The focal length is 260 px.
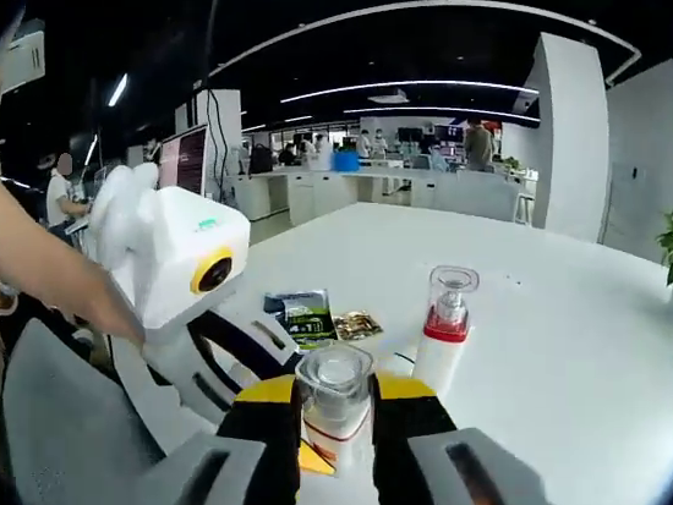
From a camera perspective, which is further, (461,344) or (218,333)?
(461,344)

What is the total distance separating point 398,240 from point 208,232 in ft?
2.21

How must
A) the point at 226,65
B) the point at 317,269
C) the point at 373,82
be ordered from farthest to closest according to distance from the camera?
the point at 373,82
the point at 226,65
the point at 317,269

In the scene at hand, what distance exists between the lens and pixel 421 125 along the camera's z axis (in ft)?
15.53

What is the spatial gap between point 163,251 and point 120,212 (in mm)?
29

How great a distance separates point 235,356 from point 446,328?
0.15 m

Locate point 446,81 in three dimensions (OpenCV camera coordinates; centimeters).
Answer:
(191.0, -302.9, 349.0)

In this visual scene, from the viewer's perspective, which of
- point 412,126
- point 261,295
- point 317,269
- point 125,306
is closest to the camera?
point 125,306

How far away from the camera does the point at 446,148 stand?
432.8 centimetres

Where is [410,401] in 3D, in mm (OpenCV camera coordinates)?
(26, 52, 76)

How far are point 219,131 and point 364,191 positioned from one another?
9.568ft

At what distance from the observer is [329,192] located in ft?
9.27

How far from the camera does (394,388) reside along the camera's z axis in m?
0.09

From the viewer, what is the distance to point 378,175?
8.098 ft

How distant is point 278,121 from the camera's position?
17.152 ft

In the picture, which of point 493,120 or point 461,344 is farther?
point 493,120

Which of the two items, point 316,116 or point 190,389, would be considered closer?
point 190,389

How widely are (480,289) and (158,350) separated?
0.52 meters

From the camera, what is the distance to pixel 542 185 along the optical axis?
199.1 cm

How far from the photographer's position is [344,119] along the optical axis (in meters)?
5.31

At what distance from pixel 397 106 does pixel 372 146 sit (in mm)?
1176

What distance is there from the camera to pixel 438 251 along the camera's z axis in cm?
64.3

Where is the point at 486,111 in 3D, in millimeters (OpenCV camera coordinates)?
(3252, -3102, 4304)
